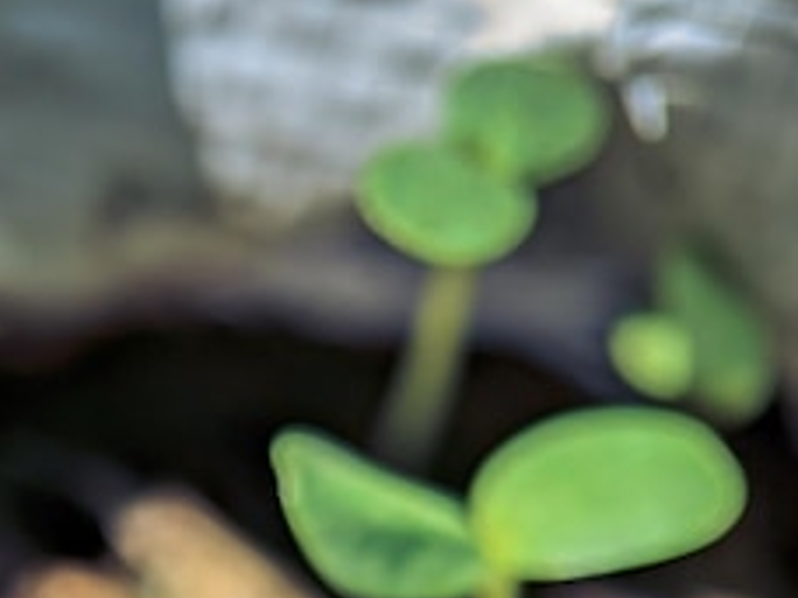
hey which is further back, the small sprout near 509,529 or the thin green stem near 428,368
Format: JSON
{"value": "thin green stem"}
